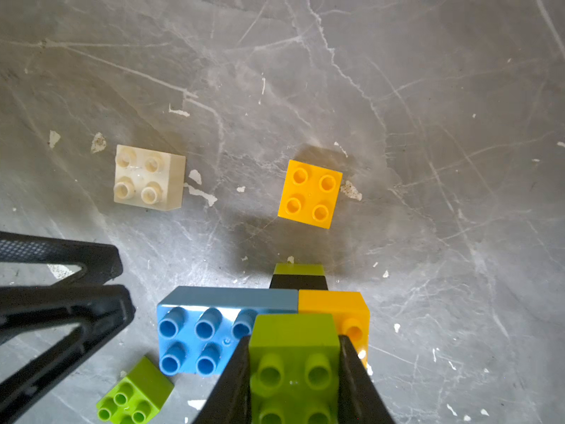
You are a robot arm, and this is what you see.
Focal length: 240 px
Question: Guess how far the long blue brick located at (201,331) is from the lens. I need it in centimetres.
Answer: approx. 10.5 centimetres

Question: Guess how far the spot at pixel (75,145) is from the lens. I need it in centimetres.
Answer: approx. 16.2 centimetres

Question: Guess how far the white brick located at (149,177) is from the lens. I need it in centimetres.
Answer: approx. 14.2 centimetres

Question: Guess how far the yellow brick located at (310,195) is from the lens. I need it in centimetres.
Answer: approx. 13.5 centimetres

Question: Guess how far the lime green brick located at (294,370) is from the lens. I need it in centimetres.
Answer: approx. 7.8 centimetres

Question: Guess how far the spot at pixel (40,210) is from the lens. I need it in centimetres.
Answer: approx. 16.9 centimetres

